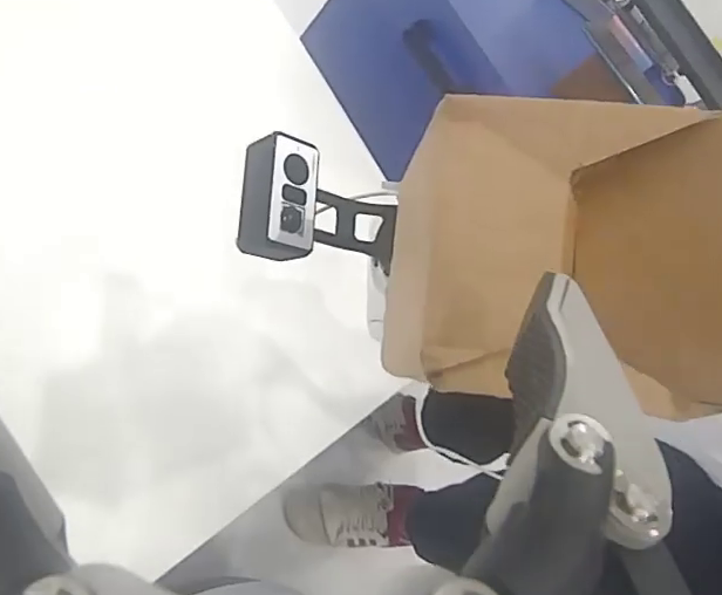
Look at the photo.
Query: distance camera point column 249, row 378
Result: Estimated at 51.6 centimetres.
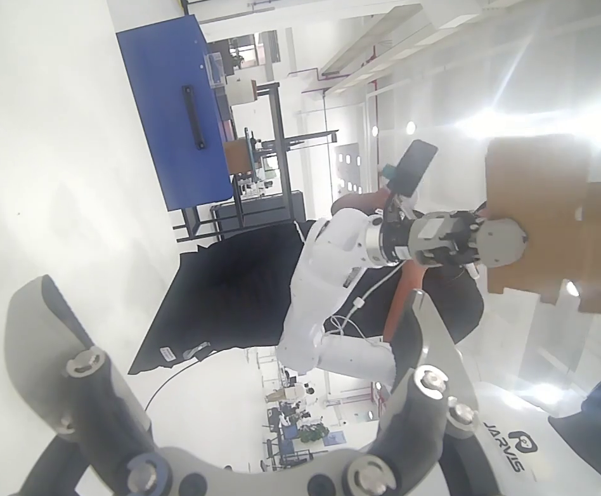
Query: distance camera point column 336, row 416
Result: Estimated at 584.7 centimetres.
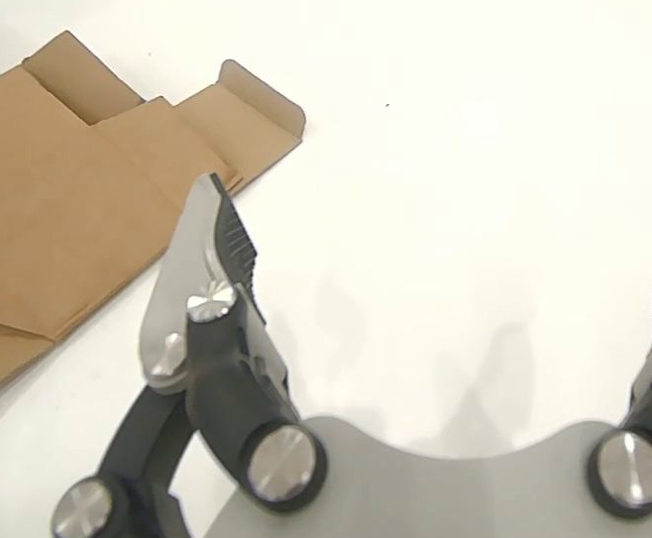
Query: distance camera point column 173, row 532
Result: Estimated at 8.8 centimetres.
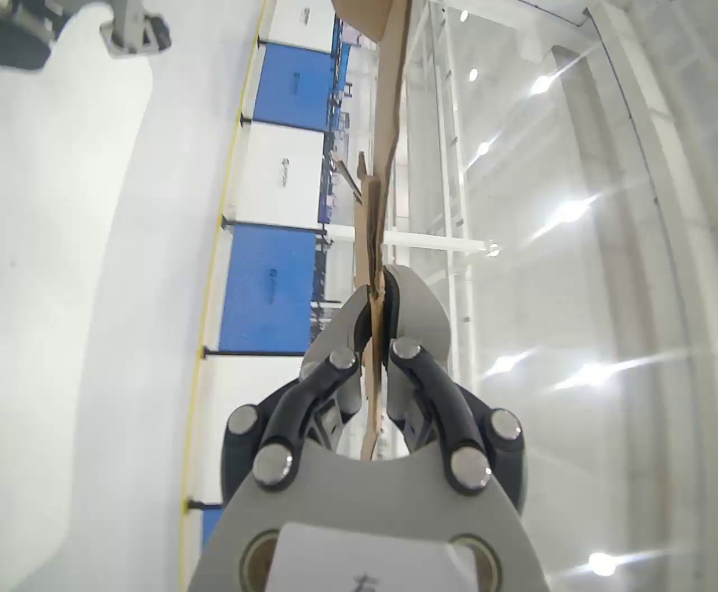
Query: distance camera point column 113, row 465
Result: Estimated at 143.9 centimetres.
